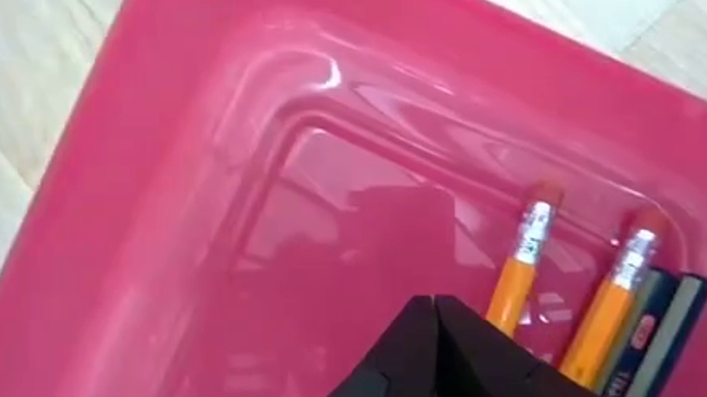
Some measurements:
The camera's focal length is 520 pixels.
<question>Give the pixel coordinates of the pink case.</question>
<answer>column 185, row 175</answer>
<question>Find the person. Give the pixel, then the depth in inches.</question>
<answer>not visible</answer>
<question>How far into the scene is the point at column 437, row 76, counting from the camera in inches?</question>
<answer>5.2</answer>
